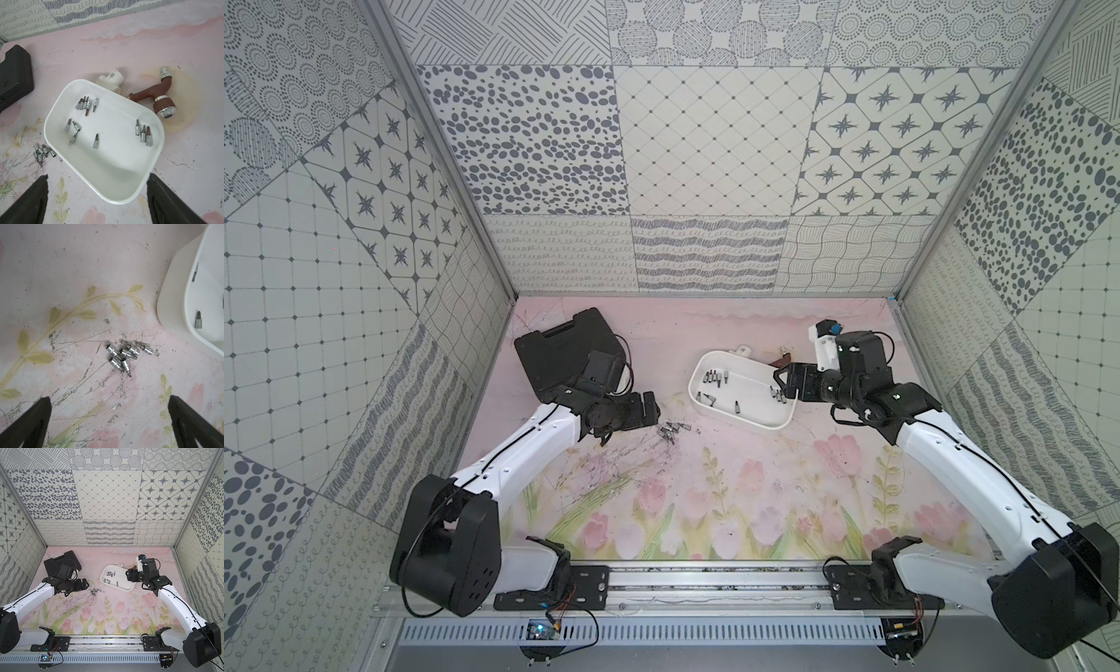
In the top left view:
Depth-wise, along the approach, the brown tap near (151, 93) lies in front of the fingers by 19.7 cm.
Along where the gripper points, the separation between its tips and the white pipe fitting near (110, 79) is 24.1 cm.
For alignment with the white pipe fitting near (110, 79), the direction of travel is right.
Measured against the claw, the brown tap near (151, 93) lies right.
